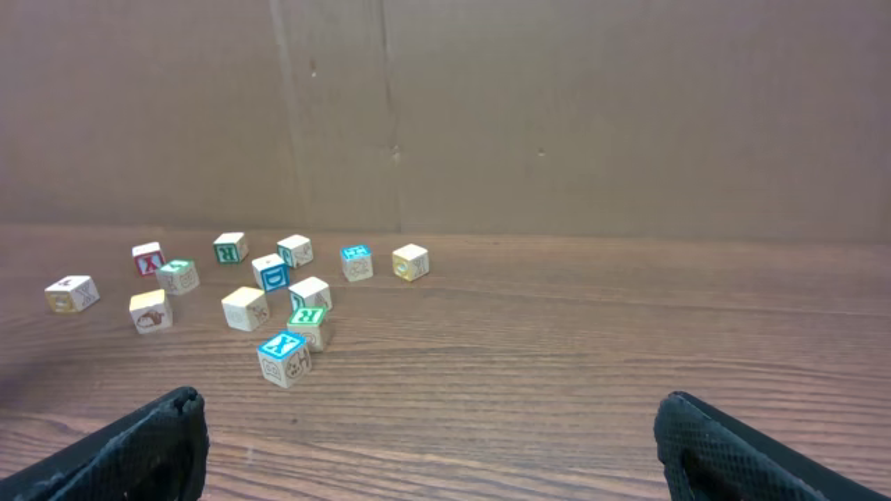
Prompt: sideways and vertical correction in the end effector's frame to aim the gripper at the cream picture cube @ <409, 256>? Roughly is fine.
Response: You'd move 4 centimeters left and 15 centimeters down.

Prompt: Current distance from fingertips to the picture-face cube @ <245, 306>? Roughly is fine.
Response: My estimate: 39 centimeters.

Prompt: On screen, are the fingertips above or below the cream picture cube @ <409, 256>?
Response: In the frame, the fingertips are below the cream picture cube @ <409, 256>.

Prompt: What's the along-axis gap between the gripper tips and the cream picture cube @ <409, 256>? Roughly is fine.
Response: Close to 39 centimeters.

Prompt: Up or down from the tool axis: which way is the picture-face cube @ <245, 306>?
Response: Move down.

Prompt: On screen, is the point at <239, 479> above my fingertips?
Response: No.

